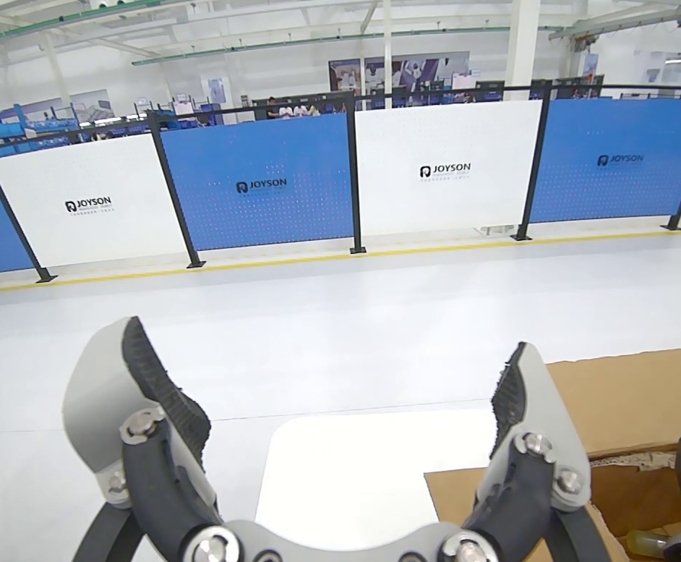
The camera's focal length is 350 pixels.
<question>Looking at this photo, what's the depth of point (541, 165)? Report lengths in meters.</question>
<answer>The estimated depth of point (541, 165) from the camera is 2.862 meters.</answer>
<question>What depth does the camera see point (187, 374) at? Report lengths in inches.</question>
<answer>From where the picture was taken, point (187, 374) is about 65.5 inches away.</answer>
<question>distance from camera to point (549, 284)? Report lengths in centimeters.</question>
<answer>Looking through the camera, point (549, 284) is about 233.3 centimeters away.</answer>
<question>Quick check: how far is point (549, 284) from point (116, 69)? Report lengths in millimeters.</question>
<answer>As the crow flies, point (549, 284) to point (116, 69) is 10809 millimeters.</answer>
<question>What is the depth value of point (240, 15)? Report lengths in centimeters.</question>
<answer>Along the camera's viewing axis, point (240, 15) is 857.5 centimeters out.</answer>
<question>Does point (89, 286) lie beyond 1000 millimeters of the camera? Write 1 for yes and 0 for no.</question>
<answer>1</answer>
